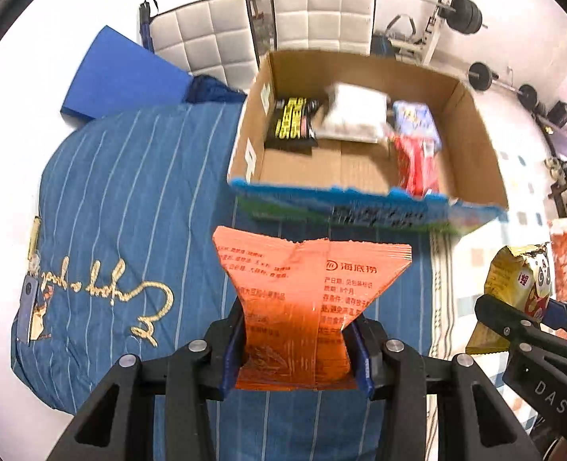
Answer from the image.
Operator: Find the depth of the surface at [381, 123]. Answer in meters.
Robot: 0.317 m
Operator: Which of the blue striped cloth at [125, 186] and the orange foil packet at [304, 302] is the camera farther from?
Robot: The blue striped cloth
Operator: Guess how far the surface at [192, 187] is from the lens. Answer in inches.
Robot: 14.0 in
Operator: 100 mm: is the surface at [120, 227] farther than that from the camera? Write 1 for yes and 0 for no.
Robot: 1
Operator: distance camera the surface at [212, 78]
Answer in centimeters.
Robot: 75.0 cm
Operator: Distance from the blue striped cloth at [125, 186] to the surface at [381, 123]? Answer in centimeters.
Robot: 43.1 cm
